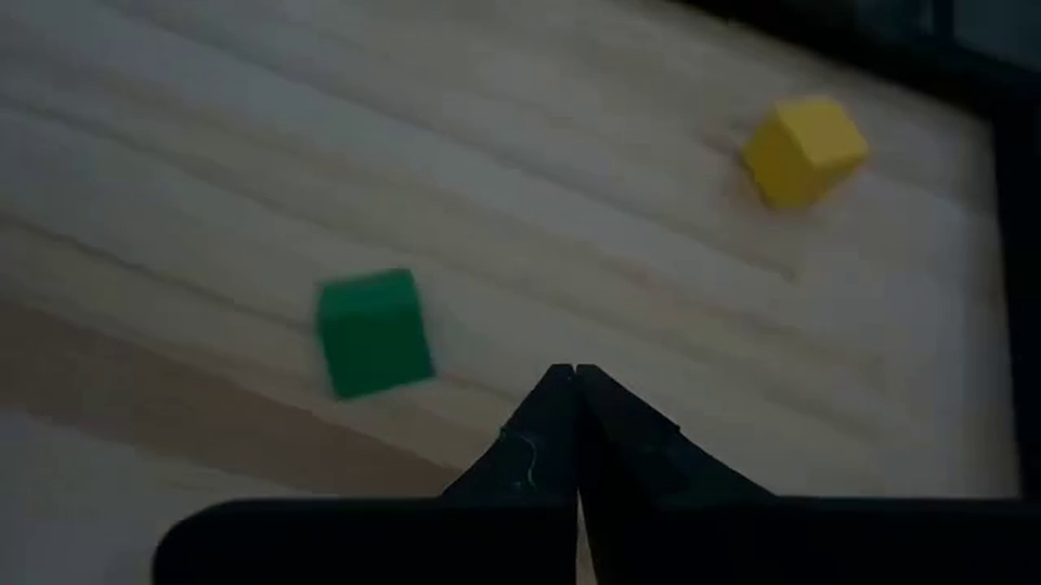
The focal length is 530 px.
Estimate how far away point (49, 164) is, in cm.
18.3
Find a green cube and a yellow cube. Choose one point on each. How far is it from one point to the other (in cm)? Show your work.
Green cube: pixel (376, 332), depth: about 16.3 cm
Yellow cube: pixel (805, 150), depth: about 19.5 cm
Difference across the image: about 16.4 cm
Depth difference = 19.5 - 16.3 = 3.2 cm
Straight-line distance = sqrt(difference across the image^2 + depth difference^2) = sqrt(16.4^2 + 3.2^2) = 16.7 cm
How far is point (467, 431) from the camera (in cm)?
16.6
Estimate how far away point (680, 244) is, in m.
0.205
